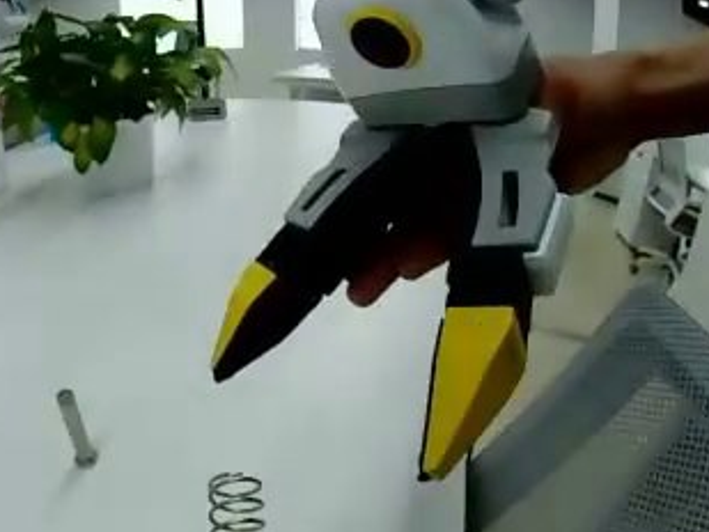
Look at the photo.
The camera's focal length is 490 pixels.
nearest pick (pixel (588, 519), pixel (310, 104)):
pixel (588, 519)
pixel (336, 1) depth (millimeters):
161
viewer distance to pixel (492, 10) (millimeters):
156
pixel (106, 83) observed depth (millimeters):
613
pixel (76, 510) depth value (millimeters):
225
pixel (60, 76) camera range (millimeters):
579
point-to-point distance pixel (76, 510)–pixel (336, 1) (millimeters):
295
